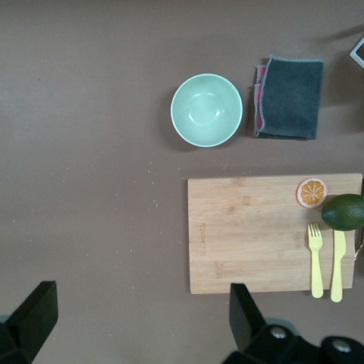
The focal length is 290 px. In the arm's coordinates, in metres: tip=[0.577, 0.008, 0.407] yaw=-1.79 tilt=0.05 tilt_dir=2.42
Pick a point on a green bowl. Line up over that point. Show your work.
Green bowl: pixel (206, 109)
Spot straight below the gripper: (163, 179)
Gap right in the picture ≈ 0.080 m
Gap up in the picture ≈ 0.130 m
Picture right, in the arm's axes = (cos(yaw), sin(yaw)) = (cos(-1.79), sin(-1.79)) = (-0.217, -0.976)
Picture up, in the arm's axes = (-sin(yaw), cos(yaw)) = (0.976, -0.217)
Move = gap right × picture right + gap up × picture up = 0.080 × (-0.217, -0.976) + 0.130 × (0.976, -0.217) = (0.110, -0.106) m
New position = tip + move = (0.577, 0.008) + (0.110, -0.106) = (0.687, -0.098) m
Distance to move = √(0.110² + (-0.106)²) = 0.153 m
Lined up before moving (within 0.02 m)? 0.153 ≥ 0.02, so no
